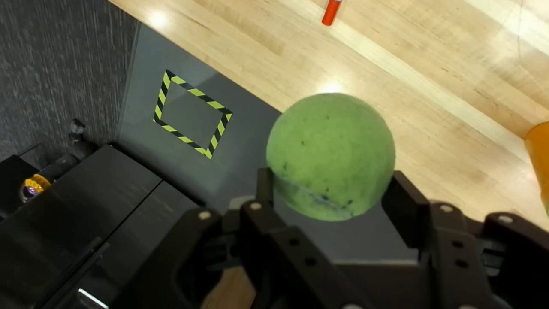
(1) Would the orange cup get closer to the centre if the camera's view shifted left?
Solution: no
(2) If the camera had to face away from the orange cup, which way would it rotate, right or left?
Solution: left
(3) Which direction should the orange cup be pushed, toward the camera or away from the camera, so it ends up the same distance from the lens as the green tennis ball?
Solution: toward the camera
